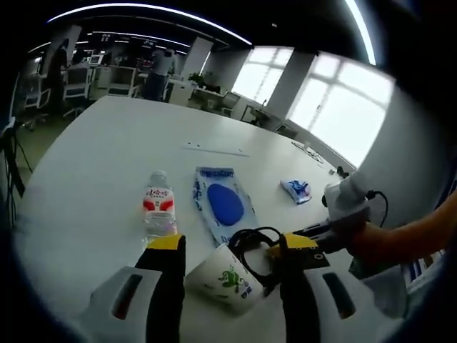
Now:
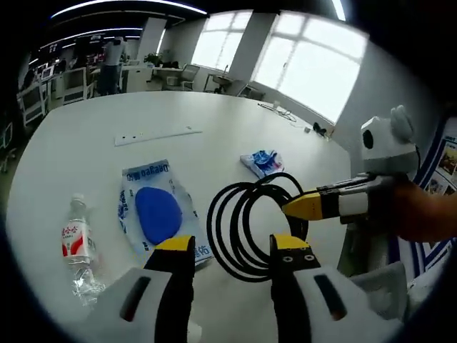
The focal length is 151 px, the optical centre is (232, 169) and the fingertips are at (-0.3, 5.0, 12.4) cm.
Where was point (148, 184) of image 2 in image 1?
[218, 182]
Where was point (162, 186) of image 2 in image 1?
[229, 186]
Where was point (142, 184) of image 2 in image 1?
[213, 181]
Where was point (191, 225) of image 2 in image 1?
[250, 217]
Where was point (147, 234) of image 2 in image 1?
[217, 216]
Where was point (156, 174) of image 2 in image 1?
[224, 177]
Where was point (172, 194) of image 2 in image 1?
[236, 193]
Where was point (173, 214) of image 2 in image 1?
[237, 207]
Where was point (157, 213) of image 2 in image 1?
[226, 203]
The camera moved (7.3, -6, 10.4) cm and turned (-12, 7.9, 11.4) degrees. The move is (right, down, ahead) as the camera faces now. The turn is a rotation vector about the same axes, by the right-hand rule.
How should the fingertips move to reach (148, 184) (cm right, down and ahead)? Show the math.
Same point in image 1: (218, 182)
Lens distortion: too large to triangulate
Depth by eye ≈ 25.2 cm
Right of the camera ≈ -15.8 cm
Down from the camera ≈ 2.8 cm
Offset = (right, down, depth) − fingertips = (-15.8, 2.8, 25.2) − (-0.3, 5.0, 12.4) = (-15.5, -2.2, 12.8) cm
Between the fingers? no
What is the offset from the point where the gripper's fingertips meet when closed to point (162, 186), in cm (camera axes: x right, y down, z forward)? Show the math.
Same point in image 1: (229, 186)
Lens distortion: too large to triangulate
Depth by eye ≈ 26.1 cm
Right of the camera ≈ -13.2 cm
Down from the camera ≈ 3.1 cm
Offset = (right, down, depth) − fingertips = (-13.2, 3.1, 26.1) − (-0.3, 5.0, 12.4) = (-12.9, -1.9, 13.7) cm
Between the fingers? no
